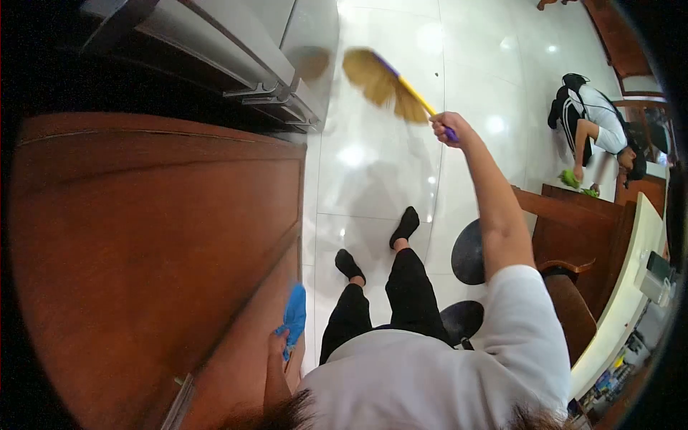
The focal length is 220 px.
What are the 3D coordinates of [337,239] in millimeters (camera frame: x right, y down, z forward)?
(-51, 119, 1145)

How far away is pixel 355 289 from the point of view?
1029 millimetres

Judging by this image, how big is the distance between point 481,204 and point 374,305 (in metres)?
0.79

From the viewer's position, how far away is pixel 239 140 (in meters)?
0.43

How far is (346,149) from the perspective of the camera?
1.03m

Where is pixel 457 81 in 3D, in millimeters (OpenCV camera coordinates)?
(591, -724, 907)

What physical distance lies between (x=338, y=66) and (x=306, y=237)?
91.0 cm

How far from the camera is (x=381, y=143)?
1.01 metres

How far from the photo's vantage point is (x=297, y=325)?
61.9 centimetres

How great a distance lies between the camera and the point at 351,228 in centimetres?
111.2

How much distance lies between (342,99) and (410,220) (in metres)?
0.70

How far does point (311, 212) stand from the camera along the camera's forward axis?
1114 millimetres

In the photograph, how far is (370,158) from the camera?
1.03 meters

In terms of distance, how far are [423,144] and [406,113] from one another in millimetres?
173

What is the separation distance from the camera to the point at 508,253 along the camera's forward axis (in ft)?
0.81

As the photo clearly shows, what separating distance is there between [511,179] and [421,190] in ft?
1.96

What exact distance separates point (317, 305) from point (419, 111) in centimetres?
121.7

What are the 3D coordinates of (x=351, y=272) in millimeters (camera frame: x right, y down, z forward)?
(23, 298, 1171)
